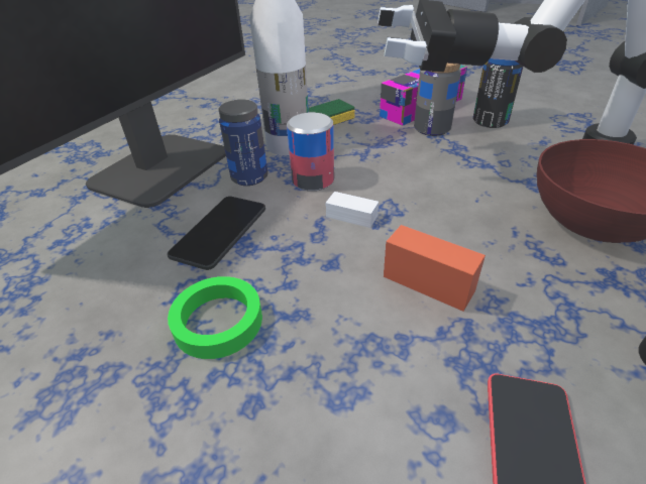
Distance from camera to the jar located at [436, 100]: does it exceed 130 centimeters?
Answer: no
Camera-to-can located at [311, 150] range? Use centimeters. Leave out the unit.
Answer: 66.0
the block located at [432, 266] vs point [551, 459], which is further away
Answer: block located at [432, 266]
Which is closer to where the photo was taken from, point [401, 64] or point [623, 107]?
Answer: point [623, 107]
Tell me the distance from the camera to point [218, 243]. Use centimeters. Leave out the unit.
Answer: 60.1
